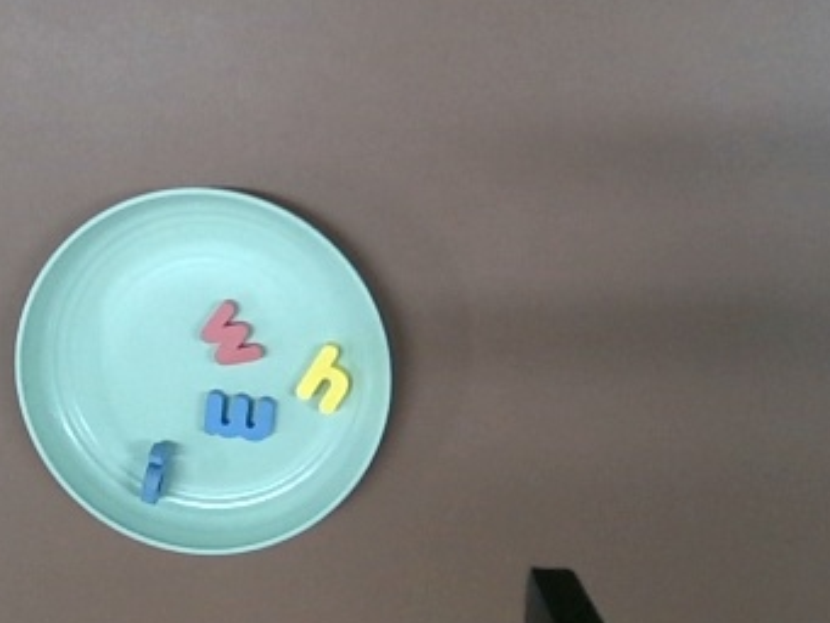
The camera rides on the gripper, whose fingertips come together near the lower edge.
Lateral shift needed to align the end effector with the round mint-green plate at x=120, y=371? 94 mm left
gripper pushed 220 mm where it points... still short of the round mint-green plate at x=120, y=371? Yes
